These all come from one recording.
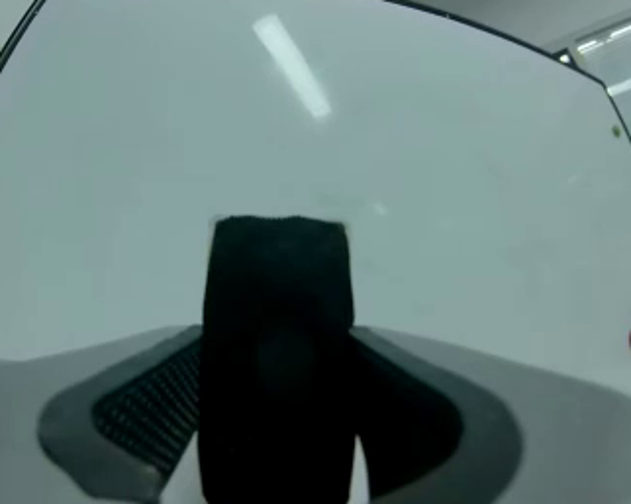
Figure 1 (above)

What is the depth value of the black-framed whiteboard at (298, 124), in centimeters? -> Roughly 26.5 centimetres.
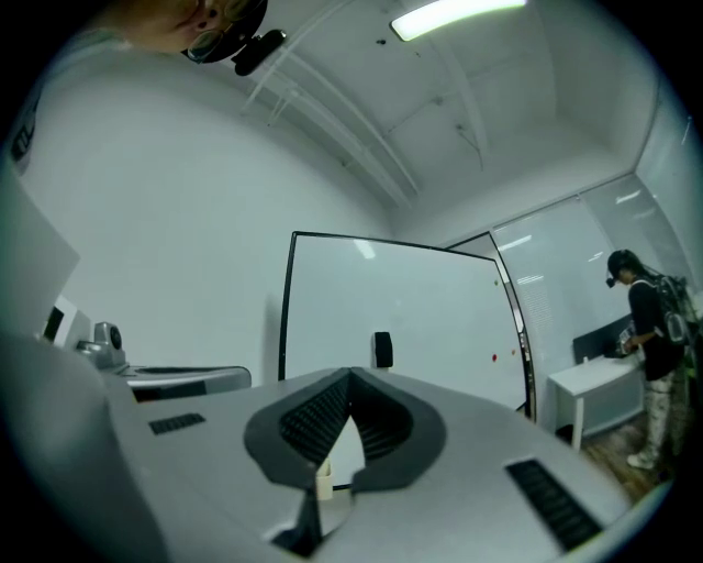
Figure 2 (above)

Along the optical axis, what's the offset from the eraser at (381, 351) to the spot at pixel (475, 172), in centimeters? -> Looks like 132.9 centimetres.
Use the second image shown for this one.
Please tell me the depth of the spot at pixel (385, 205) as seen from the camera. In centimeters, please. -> It's about 262.7 centimetres away.
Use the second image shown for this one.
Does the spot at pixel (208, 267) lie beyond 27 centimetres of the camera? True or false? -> true
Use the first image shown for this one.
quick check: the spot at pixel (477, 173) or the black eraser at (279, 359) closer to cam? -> Should be the black eraser at (279, 359).
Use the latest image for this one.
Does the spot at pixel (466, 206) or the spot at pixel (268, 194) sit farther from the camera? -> My answer is the spot at pixel (466, 206).
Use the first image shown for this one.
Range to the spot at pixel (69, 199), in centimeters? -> 19.4 centimetres from the camera.
